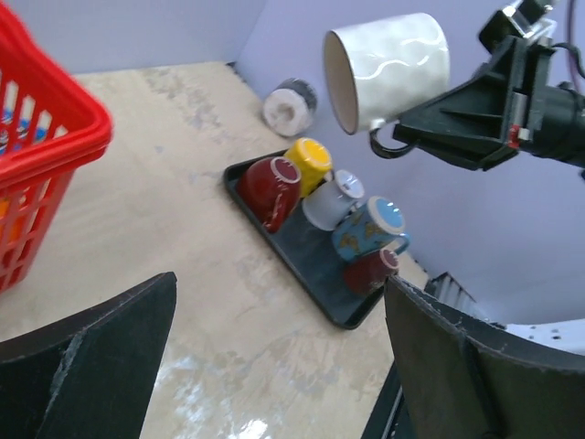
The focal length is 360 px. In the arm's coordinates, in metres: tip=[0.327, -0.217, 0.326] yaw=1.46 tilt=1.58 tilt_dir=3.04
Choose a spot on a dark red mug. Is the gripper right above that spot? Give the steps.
Dark red mug: pixel (269, 187)
Where the gripper would land: (125, 433)
Error right in the image ≈ 0.105 m
Error up in the image ≈ 0.354 m
Image right, in the arm's axes = (cos(yaw), sin(yaw)) = (cos(1.46), sin(1.46)) = (0.111, 0.994)
Image up, in the arm's axes = (-sin(yaw), cos(yaw)) = (-0.994, 0.111)
Move = error right · image right + error up · image up = 0.105 · (0.111, 0.994) + 0.354 · (-0.994, 0.111) = (-0.340, 0.144) m
Goal = tip + move = (0.327, -0.217) + (-0.340, 0.144) = (-0.013, -0.073) m
Length of the move = √((-0.340)² + 0.144²) = 0.369 m
Lined up (within 0.02 m)? 0.369 ≥ 0.02, so no
